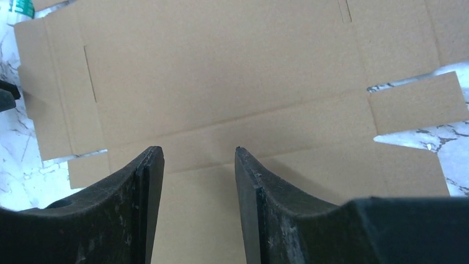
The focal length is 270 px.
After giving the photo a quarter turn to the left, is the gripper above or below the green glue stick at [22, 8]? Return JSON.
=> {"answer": "above"}
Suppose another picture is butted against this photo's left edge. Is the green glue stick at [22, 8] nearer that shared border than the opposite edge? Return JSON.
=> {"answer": "yes"}
